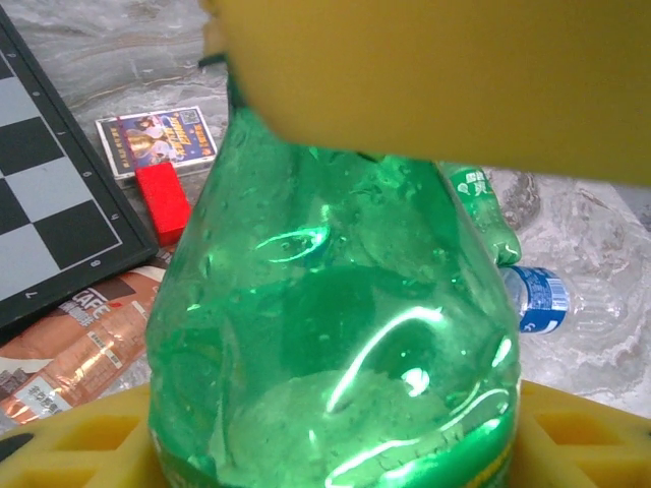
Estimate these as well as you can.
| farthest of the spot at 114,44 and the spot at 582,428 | the spot at 114,44 |
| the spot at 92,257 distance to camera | 268 mm |
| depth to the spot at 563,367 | 409 mm |
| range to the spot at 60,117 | 299 mm |
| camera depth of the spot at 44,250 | 260 mm |
